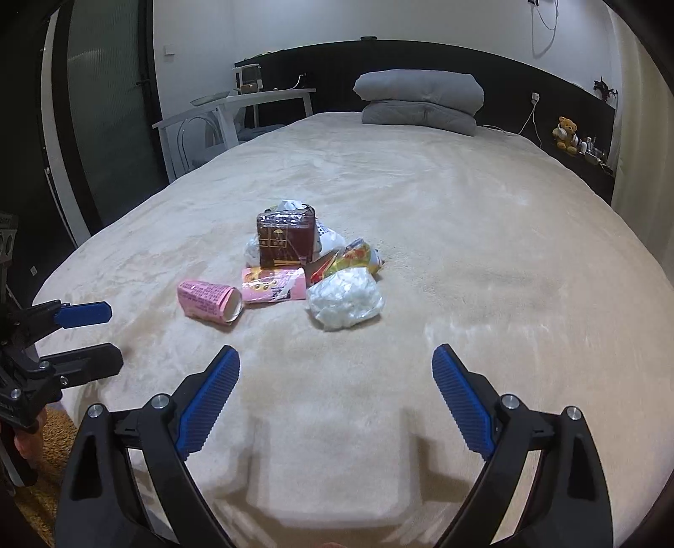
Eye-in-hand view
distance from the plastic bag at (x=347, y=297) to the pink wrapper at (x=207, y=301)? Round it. Approx. 12 cm.
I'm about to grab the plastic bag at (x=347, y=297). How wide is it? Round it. Approx. 6 cm.
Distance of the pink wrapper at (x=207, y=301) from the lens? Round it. Approx. 20 cm.
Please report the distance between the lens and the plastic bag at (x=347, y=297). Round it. Approx. 19 cm.
